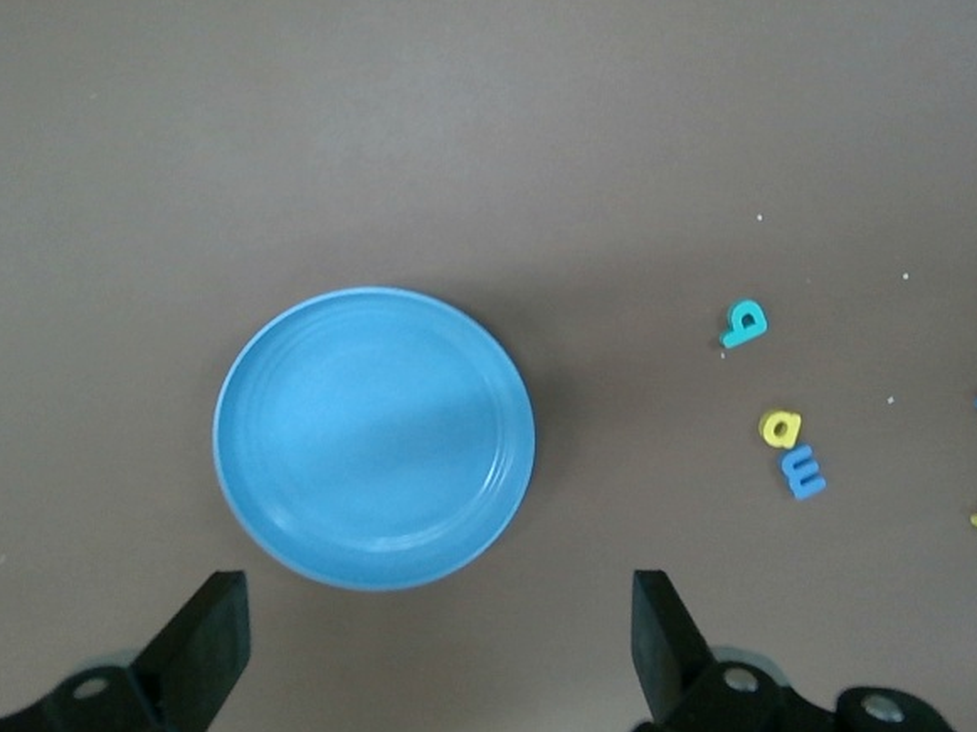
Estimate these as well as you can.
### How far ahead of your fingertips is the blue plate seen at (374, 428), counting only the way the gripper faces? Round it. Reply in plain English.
Around 10 inches forward.

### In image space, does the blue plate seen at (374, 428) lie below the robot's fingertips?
No.

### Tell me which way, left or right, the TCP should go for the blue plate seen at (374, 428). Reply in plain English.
Should be left.

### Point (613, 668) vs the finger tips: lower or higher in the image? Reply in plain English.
In the image, point (613, 668) appears lower than the finger tips.

